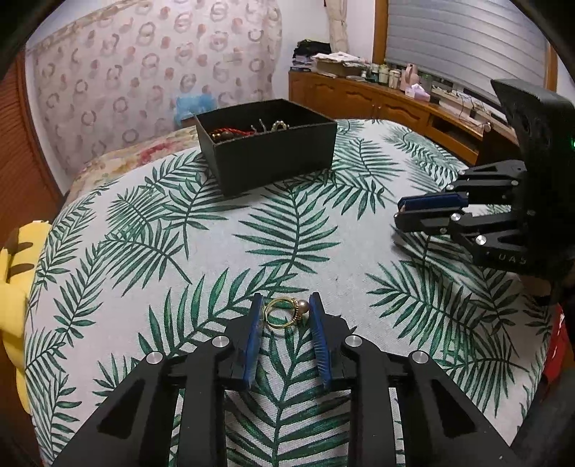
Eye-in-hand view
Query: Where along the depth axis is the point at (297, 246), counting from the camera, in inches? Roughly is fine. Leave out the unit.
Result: 7
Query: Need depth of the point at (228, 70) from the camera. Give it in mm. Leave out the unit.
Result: 1480
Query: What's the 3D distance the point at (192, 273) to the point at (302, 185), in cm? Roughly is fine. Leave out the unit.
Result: 13
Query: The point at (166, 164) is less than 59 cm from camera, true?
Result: yes
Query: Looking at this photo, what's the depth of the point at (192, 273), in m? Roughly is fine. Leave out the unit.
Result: 0.15
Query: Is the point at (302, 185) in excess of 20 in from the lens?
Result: no
